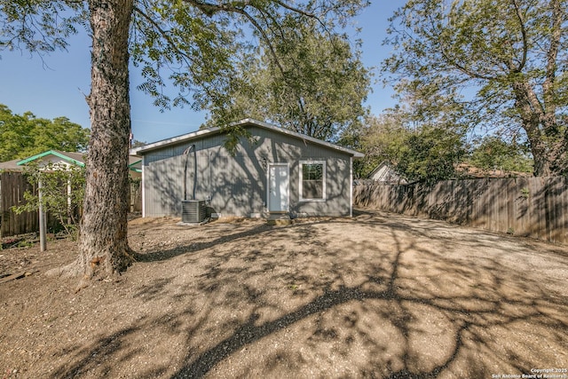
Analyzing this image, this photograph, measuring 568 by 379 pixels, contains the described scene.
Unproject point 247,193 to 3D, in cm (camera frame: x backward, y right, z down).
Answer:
(-880, -144, 17)

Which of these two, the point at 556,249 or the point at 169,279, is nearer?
the point at 169,279

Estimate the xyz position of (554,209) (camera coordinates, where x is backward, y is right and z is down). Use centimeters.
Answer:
(-557, 670, 51)

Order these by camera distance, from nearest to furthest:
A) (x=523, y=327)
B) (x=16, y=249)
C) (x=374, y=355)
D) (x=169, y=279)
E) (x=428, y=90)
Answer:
(x=374, y=355), (x=523, y=327), (x=169, y=279), (x=16, y=249), (x=428, y=90)

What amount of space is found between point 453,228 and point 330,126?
13990 millimetres

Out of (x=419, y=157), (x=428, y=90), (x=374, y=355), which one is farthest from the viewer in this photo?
(x=419, y=157)

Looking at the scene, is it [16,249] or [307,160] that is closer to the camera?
[16,249]

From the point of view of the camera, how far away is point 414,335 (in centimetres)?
217

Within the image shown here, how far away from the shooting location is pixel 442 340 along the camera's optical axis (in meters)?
2.11

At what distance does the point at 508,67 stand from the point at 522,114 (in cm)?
161

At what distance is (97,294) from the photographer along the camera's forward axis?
2871 mm

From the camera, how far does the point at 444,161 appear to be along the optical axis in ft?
31.2

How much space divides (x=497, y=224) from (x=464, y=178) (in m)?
2.92

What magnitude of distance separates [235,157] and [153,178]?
3.31 metres

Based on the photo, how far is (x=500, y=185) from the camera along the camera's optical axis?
6789 millimetres

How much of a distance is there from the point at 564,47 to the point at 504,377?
951cm

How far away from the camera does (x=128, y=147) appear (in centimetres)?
334

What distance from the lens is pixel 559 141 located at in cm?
643

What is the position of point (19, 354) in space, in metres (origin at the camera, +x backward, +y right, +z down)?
(-2.03, -2.39, 1.49)

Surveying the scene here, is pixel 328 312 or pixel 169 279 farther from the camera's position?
pixel 169 279

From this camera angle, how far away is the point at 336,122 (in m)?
18.5

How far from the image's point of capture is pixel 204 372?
1842 millimetres

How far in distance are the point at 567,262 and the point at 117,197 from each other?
25.4 feet
